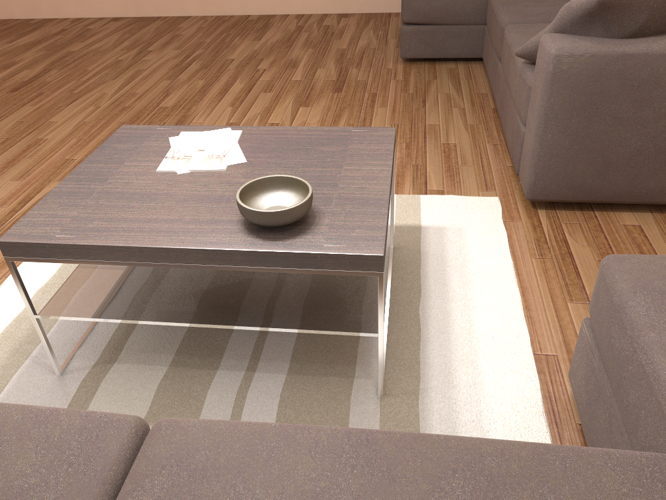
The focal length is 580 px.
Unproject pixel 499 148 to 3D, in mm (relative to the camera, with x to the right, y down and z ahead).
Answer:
(954, -584, 3310)

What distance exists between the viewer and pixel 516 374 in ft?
6.16

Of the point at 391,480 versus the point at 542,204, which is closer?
the point at 391,480

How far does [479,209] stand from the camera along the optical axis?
108 inches

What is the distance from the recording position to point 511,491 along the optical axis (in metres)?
0.94

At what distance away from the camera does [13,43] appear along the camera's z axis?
578cm

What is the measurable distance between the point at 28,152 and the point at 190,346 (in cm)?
223

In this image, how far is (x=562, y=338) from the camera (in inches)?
79.6

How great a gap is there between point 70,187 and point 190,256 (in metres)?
0.61

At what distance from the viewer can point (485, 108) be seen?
3.82 m

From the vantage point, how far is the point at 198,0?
638 cm

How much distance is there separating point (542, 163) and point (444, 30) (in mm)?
2318

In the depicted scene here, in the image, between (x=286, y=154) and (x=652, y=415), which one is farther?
(x=286, y=154)

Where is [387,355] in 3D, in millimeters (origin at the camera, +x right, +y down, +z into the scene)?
(189, 361, 1982)

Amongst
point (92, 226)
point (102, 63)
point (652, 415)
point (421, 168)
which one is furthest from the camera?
point (102, 63)

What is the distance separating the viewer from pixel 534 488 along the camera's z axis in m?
0.94

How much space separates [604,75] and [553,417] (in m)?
1.40

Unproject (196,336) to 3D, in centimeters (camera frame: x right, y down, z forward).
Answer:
(-50, 32, 210)

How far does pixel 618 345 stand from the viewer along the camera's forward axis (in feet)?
4.42

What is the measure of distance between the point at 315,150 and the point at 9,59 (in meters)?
4.58

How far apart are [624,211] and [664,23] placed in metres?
0.82

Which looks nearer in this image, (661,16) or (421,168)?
(661,16)

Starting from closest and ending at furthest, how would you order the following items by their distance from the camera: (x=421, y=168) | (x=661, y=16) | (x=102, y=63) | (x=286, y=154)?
1. (x=286, y=154)
2. (x=661, y=16)
3. (x=421, y=168)
4. (x=102, y=63)
